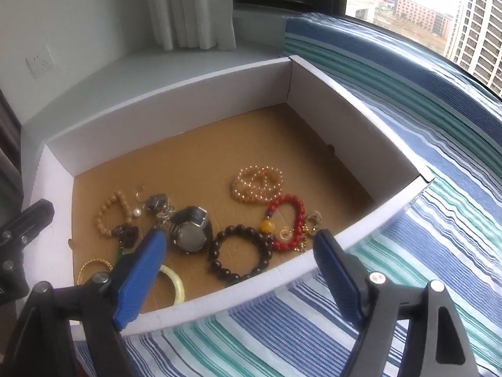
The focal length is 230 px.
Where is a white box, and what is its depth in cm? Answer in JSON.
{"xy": [392, 174], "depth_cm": 24.3}
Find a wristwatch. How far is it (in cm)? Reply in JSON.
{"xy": [191, 232], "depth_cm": 24.1}
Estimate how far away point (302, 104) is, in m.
0.393
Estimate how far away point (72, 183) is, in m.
0.338
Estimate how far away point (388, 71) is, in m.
0.421
